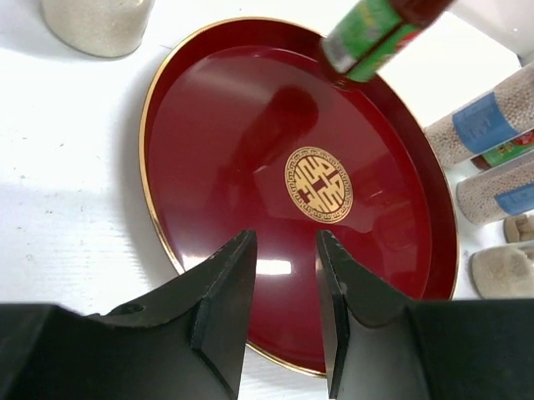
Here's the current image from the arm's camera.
Distance from the fingertips to the gold emblem: 18.1 centimeters.
Moving straight along its axis, the tool tip reaches the level of the red tray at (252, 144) after 14.2 centimeters.
Relative to the jaws, the side-to-side position of the red tray is 3.0 centimeters to the left.
